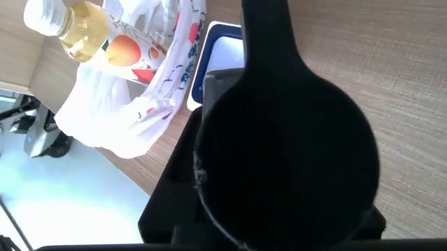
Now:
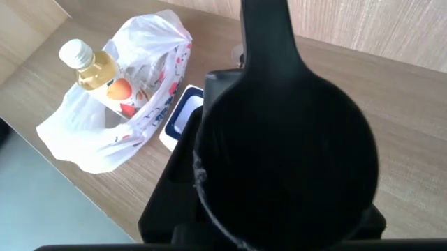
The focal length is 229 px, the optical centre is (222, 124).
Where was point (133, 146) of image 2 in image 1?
[163, 118]
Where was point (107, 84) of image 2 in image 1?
[103, 48]
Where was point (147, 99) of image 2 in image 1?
[164, 55]
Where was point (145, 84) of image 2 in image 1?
[162, 34]
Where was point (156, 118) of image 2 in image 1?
[182, 79]
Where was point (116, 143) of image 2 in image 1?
[142, 119]
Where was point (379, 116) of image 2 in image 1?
out of view
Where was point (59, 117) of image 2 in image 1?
[78, 98]
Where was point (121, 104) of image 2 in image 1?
[134, 70]
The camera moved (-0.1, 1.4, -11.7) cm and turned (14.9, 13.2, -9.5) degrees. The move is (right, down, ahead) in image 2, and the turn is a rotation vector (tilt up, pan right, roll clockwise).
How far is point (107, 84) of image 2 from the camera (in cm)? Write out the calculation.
Match in image 1: (103, 48)
Lens distortion: small
Corrected for the turn = (103, 48) rotated by (-14.9, -13.2, 9.5) degrees = (48, 79)
Disparity in x = 48 - 107 = -59 px
Pixels from centre = 48 - 222 = -174 px
Depth = (focal length * move right - pixels from centre * move ahead) / disparity = (229 * (-0.1) - (-174) * (-11.7)) / (-59) = (-22.9 - 2035.8) / (-59) = -2058.7 / (-59) = 34.9 cm
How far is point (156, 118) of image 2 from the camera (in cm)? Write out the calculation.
Match in image 1: (182, 79)
Lens distortion: small
Corrected for the turn = (182, 79) rotated by (-14.9, -13.2, 9.5) degrees = (129, 127)
Disparity in x = 129 - 156 = -27 px
Pixels from centre = 129 - 222 = -93 px
Depth = (focal length * move right - pixels from centre * move ahead) / disparity = (229 * (-0.1) - (-93) * (-11.7)) / (-27) = (-22.9 - 1088.1) / (-27) = -1111 / (-27) = 41.1 cm
